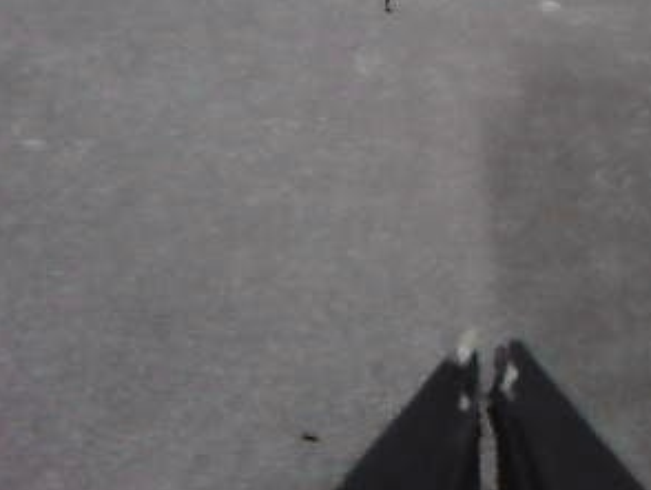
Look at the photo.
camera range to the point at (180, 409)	0.27 meters.
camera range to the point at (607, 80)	0.40 meters.
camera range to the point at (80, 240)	0.32 meters.
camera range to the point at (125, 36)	0.42 meters.
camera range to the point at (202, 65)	0.40 meters.
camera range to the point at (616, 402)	0.27 meters.
